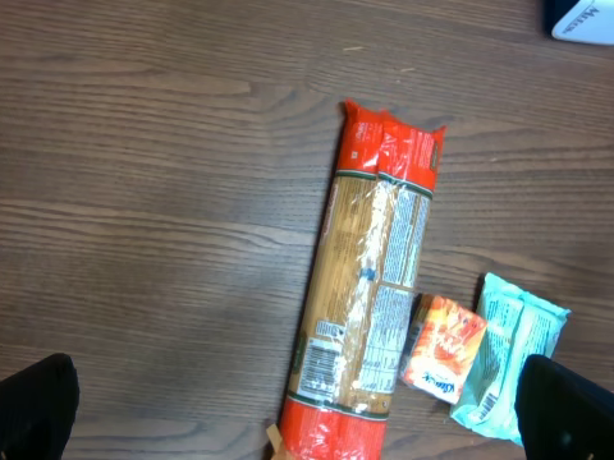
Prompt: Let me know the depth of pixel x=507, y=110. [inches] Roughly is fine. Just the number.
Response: 16

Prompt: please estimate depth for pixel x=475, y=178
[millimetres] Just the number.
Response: 386

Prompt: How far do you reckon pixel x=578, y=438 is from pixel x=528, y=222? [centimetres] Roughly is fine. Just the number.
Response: 36

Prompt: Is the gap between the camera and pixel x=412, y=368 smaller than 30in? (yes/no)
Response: Yes

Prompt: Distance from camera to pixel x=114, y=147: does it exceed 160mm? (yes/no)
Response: Yes

